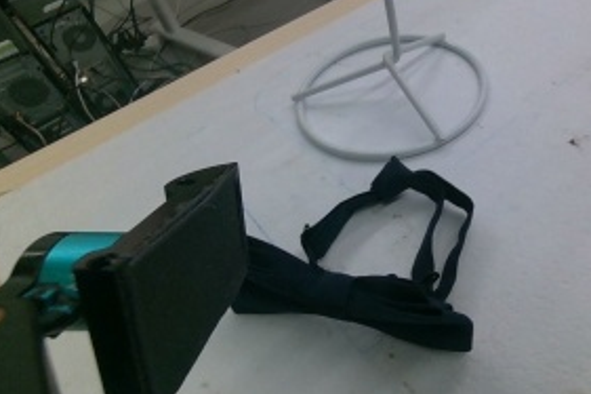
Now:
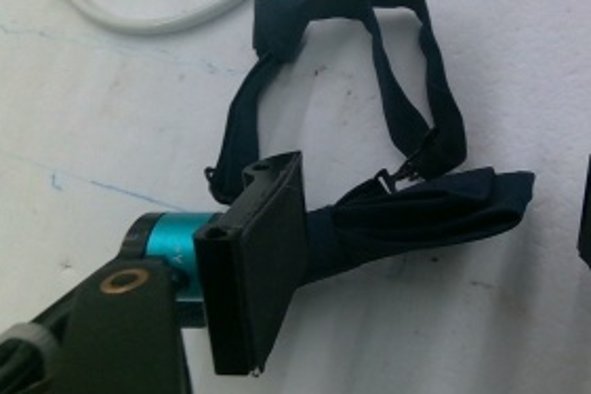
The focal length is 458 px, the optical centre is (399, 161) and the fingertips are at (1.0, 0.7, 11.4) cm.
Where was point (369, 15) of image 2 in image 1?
[440, 202]
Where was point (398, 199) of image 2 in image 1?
[394, 280]
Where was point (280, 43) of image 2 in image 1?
[385, 189]
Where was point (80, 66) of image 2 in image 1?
[277, 144]
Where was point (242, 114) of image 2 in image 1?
[341, 214]
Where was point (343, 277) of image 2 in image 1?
[333, 329]
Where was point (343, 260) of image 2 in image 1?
[343, 307]
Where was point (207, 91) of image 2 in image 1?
[331, 192]
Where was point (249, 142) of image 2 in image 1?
[334, 228]
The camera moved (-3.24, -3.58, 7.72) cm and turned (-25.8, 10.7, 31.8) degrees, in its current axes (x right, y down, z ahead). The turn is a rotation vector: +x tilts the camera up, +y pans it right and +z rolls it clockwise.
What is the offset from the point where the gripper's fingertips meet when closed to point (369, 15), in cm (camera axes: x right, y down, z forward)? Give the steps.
In image 1: (440, 202)
Lens distortion: small
Without the rotation = (440, 202) rotated by (25.8, -10.7, -31.8) degrees = (314, -7)
Disparity in x = 314 - 369 = -55 px
Pixels from centre = 314 - 399 = -85 px
Depth = (focal length * move right - pixels from centre * move ahead) / disparity = (458 * (-3.24) - (-85) * 7.72) / (-55) = (-1483.92 - (-656.2)) / (-55) = -827.72 / (-55) = 15.0 cm
Right of the camera = (x - centre x) * depth / focal length = (369 - 399) * 15.0 / 458 = -1.0 cm
Down from the camera = (y - centre y) * depth / focal length = (15 - 161) * 15.0 / 458 = -4.8 cm
From the fingertips = (right, down, depth) - fingertips = (-1.0, -4.8, 15.0) - (1.0, 0.7, 11.4) = (-2.0, -5.5, 3.6) cm
Between the fingers? no
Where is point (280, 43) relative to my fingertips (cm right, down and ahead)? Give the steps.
In image 1: (385, 189)
Lens distortion: small
Without the rotation = (385, 189) rotated by (25.8, -10.7, -31.8) degrees = (255, 12)
Disparity in y = 12 - 43 = -31 px
Pixels from centre = 12 - 161 = -149 px
Depth = (focal length * move down - pixels from centre * move ahead) / disparity = (458 * (-3.58) - (-149) * 7.72) / (-31) = (-1639.64 - (-1150.28)) / (-31) = -489.36 / (-31) = 15.8 cm
Right of the camera = (x - centre x) * depth / focal length = (280 - 399) * 15.8 / 458 = -4.1 cm
Down from the camera = (y - centre y) * depth / focal length = (43 - 161) * 15.8 / 458 = -4.1 cm
From the fingertips = (right, down, depth) - fingertips = (-4.1, -4.1, 15.8) - (1.0, 0.7, 11.4) = (-5.1, -4.8, 4.4) cm
Between the fingers? no
